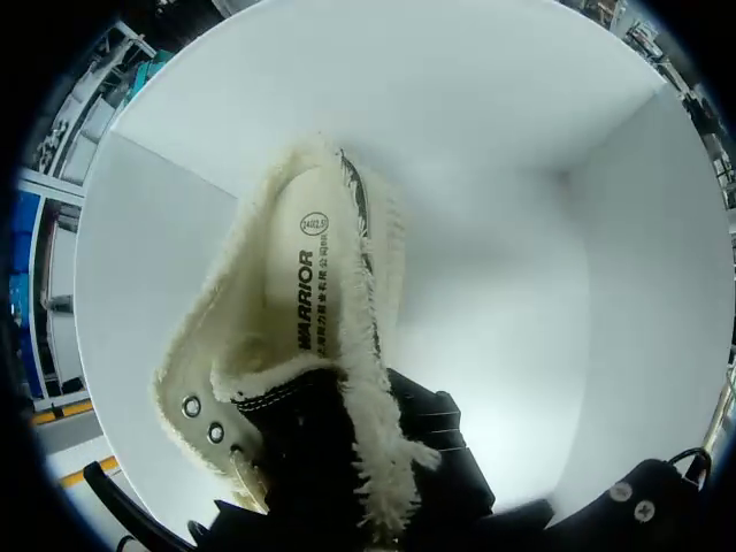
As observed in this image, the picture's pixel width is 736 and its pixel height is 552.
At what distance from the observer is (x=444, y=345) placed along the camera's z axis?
0.153m

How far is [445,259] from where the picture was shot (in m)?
0.156

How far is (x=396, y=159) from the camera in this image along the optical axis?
0.159 metres

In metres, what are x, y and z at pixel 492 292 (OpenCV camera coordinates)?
(0.080, 0.008, 0.151)

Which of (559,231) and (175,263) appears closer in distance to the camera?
(559,231)

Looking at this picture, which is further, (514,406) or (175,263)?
(175,263)

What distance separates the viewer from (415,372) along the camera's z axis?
15.3cm

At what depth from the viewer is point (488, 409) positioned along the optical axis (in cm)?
14.6

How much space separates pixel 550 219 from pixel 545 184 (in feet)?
0.100

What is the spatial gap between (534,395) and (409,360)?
10.6 cm

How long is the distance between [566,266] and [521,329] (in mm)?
64

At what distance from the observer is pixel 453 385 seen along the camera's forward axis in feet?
0.492

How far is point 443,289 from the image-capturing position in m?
0.155

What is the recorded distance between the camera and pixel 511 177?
15.3 cm

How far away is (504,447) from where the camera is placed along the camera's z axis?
142 millimetres

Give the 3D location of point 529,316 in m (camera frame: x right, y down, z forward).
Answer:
(0.111, 0.025, 0.147)

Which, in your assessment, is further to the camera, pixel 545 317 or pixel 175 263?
pixel 175 263

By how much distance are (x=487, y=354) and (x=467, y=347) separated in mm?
16

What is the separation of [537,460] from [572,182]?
0.252 metres

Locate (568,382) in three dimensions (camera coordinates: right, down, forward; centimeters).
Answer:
(15.9, 8.3, 13.9)

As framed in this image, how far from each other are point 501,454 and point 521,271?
149mm
